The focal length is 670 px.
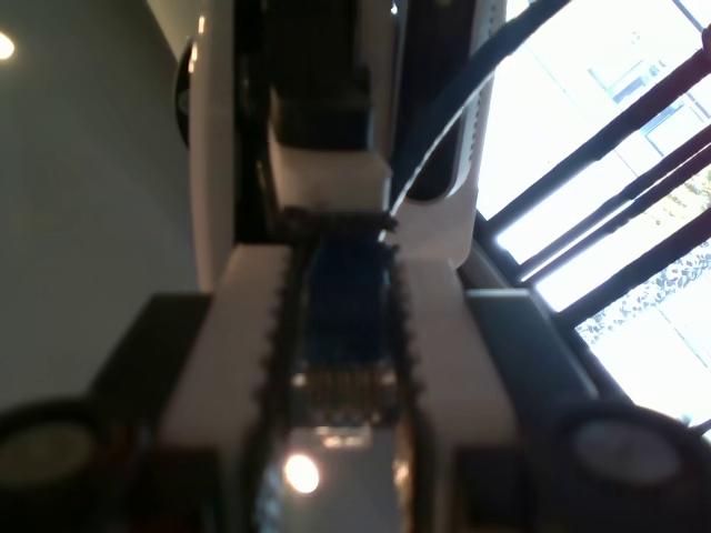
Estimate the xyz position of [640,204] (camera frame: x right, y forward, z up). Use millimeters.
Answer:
(1062, 2516, 244)

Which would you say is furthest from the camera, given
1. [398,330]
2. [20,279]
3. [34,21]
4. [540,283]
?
[540,283]

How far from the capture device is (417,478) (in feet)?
0.24

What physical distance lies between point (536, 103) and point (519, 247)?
1.879ft

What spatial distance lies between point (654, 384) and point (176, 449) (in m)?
3.08

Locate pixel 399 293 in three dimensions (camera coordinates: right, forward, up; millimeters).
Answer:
(7, 104, -4)

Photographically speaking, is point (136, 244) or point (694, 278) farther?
point (694, 278)

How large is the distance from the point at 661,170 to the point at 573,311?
64.7 cm

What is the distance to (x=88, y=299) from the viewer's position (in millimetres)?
2055

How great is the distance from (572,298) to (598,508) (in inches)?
111.78

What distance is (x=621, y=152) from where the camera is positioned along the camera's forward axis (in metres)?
2.50

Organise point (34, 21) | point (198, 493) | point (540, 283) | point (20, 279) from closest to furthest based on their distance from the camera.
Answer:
1. point (198, 493)
2. point (20, 279)
3. point (34, 21)
4. point (540, 283)

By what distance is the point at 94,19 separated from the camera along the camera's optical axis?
7.596ft

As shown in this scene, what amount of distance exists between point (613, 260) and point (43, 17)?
7.272 ft

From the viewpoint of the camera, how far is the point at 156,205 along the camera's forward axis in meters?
2.21

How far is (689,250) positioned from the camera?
2504 millimetres

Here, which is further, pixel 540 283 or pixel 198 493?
pixel 540 283

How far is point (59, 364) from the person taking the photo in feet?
6.50

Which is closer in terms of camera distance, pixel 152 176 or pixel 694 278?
pixel 152 176

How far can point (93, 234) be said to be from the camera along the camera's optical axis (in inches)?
83.04

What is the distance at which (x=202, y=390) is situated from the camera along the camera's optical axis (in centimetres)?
7.8

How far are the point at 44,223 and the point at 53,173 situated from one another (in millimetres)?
166

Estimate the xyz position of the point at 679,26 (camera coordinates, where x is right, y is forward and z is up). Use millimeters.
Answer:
(1098, 2292, 823)
